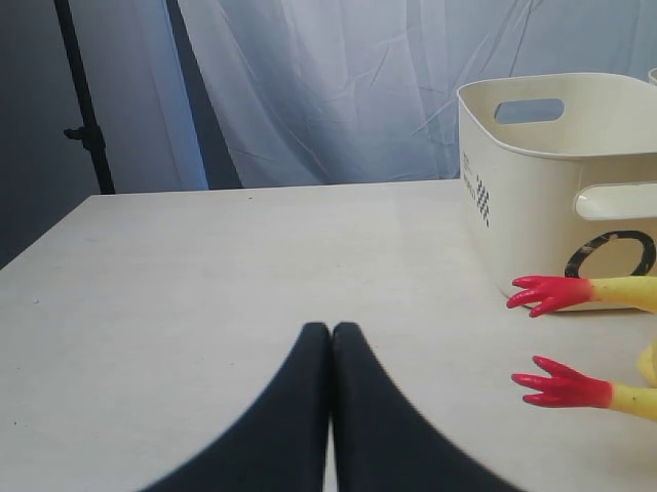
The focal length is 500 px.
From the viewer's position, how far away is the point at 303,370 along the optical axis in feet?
0.300

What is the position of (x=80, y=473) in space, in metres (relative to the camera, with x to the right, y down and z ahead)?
(-0.158, 0.160, 0.327)

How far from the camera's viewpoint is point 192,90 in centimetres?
97.2

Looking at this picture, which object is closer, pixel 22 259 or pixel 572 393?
pixel 572 393

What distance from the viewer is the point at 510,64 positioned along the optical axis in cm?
74.7

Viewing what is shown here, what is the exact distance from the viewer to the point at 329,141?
89.3cm

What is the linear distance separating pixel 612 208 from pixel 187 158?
83.0 cm

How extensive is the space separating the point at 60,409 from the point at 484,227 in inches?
14.53

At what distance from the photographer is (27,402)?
1.266 ft

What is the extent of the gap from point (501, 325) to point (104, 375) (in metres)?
0.322

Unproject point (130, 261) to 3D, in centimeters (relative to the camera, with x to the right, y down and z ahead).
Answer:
(-21.6, 4.3, 56.0)

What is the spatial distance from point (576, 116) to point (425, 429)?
0.573m

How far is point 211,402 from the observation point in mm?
370

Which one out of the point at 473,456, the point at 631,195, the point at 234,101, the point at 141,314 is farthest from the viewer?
the point at 234,101

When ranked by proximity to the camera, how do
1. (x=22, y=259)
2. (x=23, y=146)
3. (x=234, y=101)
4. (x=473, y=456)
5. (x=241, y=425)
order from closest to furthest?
(x=241, y=425) < (x=473, y=456) < (x=22, y=259) < (x=234, y=101) < (x=23, y=146)

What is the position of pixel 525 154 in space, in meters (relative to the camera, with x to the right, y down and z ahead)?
(0.139, -0.048, 0.357)

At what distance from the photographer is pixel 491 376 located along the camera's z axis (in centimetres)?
36.8

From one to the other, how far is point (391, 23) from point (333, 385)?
729 millimetres

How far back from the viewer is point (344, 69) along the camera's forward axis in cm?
79.8

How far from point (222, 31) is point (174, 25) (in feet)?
0.376

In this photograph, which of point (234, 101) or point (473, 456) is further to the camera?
point (234, 101)

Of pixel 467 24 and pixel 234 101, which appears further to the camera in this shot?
pixel 234 101

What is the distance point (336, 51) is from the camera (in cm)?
78.6
